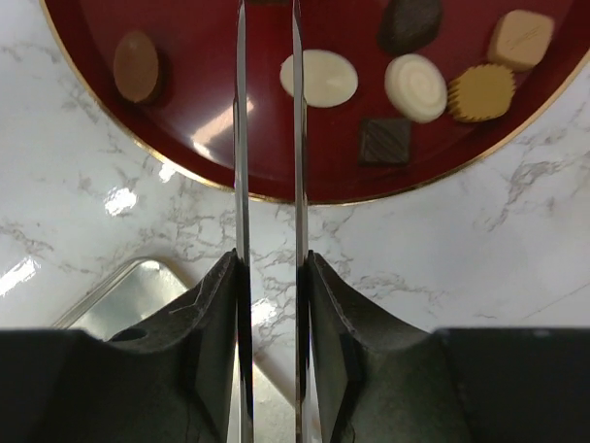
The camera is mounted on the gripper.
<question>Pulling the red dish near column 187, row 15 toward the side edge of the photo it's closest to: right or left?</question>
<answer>left</answer>
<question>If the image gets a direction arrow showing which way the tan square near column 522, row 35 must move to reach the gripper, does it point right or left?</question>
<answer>left</answer>
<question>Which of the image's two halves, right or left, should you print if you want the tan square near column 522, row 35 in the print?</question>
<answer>right</answer>
